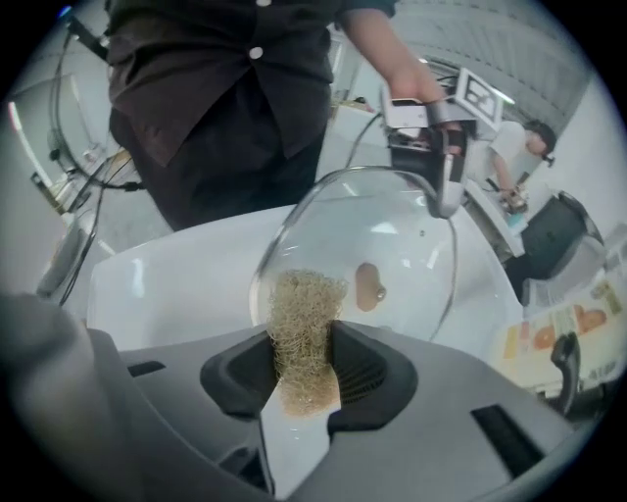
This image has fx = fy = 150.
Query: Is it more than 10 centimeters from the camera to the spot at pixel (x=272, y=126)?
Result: Yes.
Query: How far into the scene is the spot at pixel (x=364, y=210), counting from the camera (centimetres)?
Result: Roughly 20.1 centimeters.
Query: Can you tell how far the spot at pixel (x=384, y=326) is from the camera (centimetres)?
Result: Roughly 23.2 centimeters.
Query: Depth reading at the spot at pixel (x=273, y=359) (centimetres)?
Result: Roughly 8.7 centimeters.
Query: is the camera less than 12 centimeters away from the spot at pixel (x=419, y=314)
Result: No.
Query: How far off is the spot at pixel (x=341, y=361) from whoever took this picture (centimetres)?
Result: Roughly 8.4 centimeters.
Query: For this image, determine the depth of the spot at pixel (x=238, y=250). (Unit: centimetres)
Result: Roughly 13.8 centimeters.
